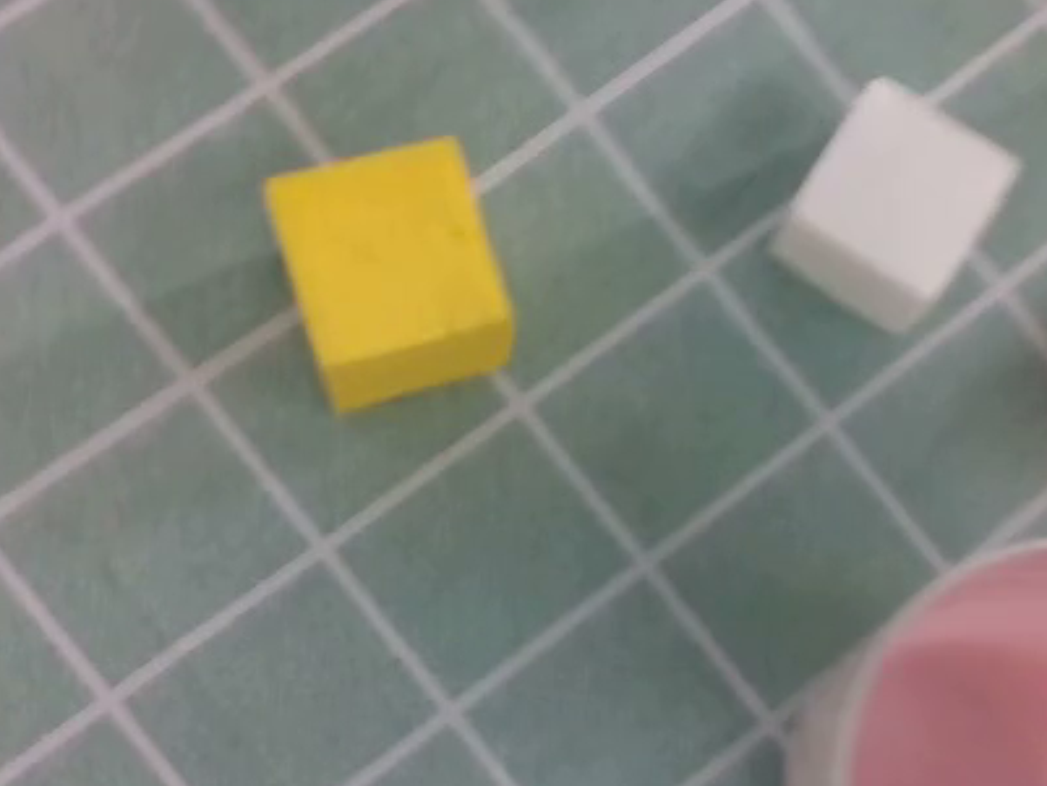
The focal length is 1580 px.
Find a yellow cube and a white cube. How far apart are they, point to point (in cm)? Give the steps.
Yellow cube: at (403, 304), depth ≈ 29.1 cm
White cube: at (909, 186), depth ≈ 31.6 cm
Gap in the image plane ≈ 10.0 cm
Depth gap = 31.6 - 29.1 = 2.5 cm
Total distance = sqrt(gap in the image plane^2 + depth gap^2) = sqrt(10.0^2 + 2.5^2) = 10.3 cm
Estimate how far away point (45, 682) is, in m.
0.31
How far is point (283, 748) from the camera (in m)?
0.31
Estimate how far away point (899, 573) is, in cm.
33.5
